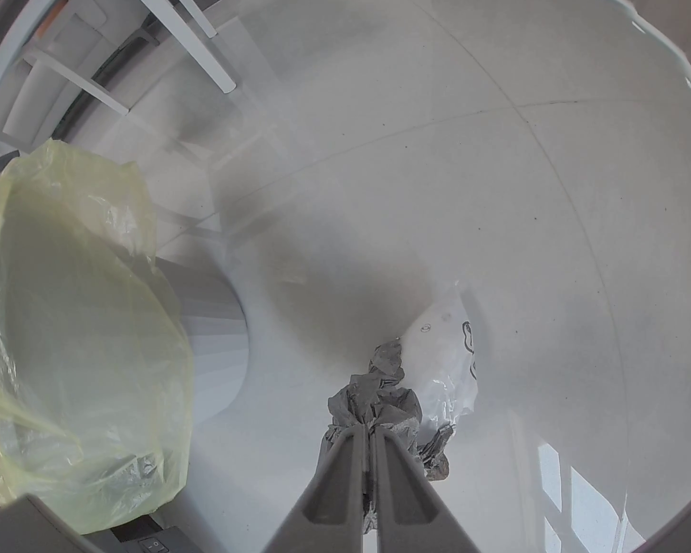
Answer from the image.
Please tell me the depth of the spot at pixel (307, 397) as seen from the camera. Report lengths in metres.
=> 0.243 m
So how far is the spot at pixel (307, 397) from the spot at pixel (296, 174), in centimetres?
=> 25.8 cm
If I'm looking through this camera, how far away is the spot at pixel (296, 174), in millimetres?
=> 295 mm
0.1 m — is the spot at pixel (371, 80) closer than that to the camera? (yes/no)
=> no
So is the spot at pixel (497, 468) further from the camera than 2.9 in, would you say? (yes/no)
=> yes
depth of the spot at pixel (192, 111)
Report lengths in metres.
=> 0.401 m
